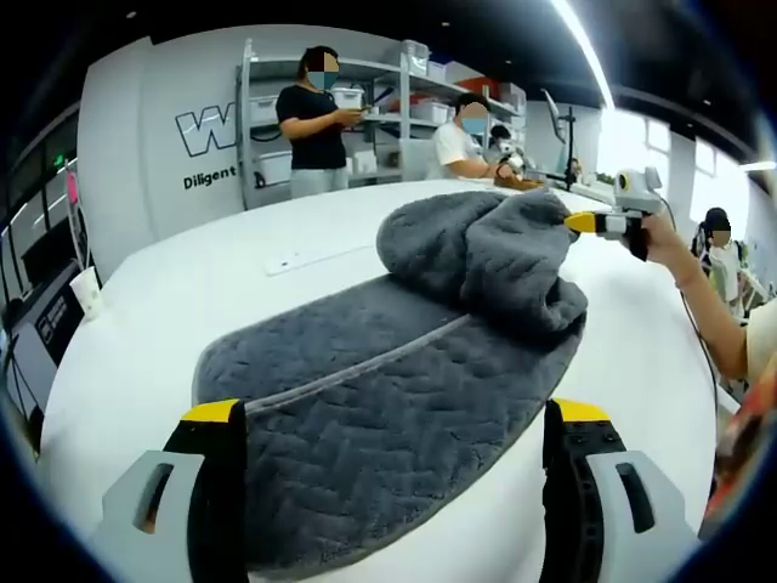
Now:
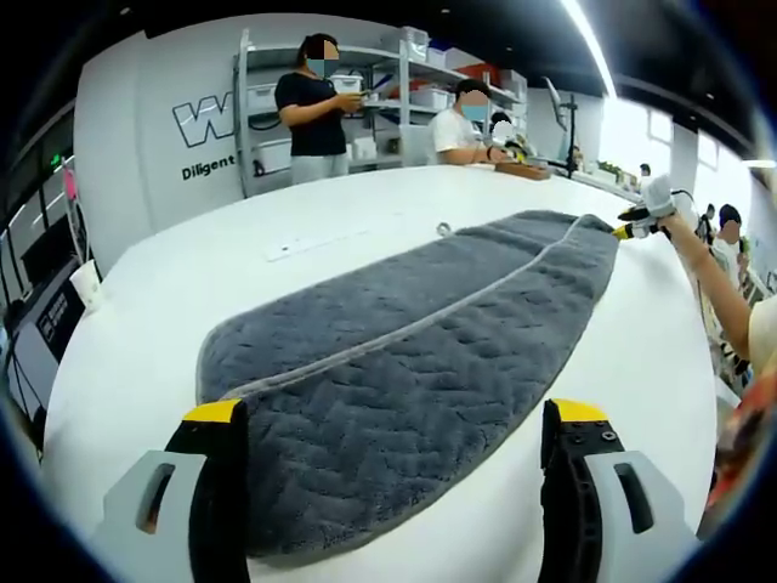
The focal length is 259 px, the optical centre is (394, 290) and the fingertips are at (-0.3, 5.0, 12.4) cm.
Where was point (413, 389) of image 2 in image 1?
[407, 409]
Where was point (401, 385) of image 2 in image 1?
[395, 405]
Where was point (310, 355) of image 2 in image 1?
[305, 374]
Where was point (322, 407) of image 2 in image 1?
[317, 427]
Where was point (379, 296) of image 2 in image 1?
[375, 315]
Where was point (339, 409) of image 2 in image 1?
[333, 429]
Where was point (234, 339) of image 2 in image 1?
[230, 356]
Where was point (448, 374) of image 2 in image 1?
[442, 394]
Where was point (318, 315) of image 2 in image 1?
[314, 333]
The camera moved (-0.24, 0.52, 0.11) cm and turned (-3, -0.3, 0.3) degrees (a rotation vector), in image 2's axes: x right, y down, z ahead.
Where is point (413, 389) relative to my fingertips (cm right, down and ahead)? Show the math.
Match in image 1: (407, 409)
Lens distortion: small
With the camera's turn undone = (407, 409) rotated by (3, 0.3, -0.3) degrees = (409, 393)
Parallax in x = 409 − 413 = -4 px, too small to triangulate
Depth by eye ≈ 15.3 cm
Right of the camera ≈ 1.2 cm
Down from the camera ≈ 6.1 cm
From the fingertips = (right, down, depth) − fingertips = (1.2, 6.1, 15.3) − (-0.3, 5.0, 12.4) = (1.5, 1.1, 2.9) cm
Would closing now pinch that exact spot? no
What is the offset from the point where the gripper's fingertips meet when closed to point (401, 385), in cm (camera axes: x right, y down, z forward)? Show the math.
Match in image 1: (395, 405)
Lens distortion: small
With the camera's turn undone = (395, 405) rotated by (3, 0.3, -0.3) degrees = (397, 389)
Parallax in x = 397 − 401 = -4 px, too small to triangulate
Depth by eye ≈ 15.6 cm
Right of the camera ≈ 0.4 cm
Down from the camera ≈ 6.0 cm
From the fingertips = (right, down, depth) − fingertips = (0.4, 6.0, 15.6) − (-0.3, 5.0, 12.4) = (0.7, 1.0, 3.2) cm
Would closing now pinch that exact spot? no
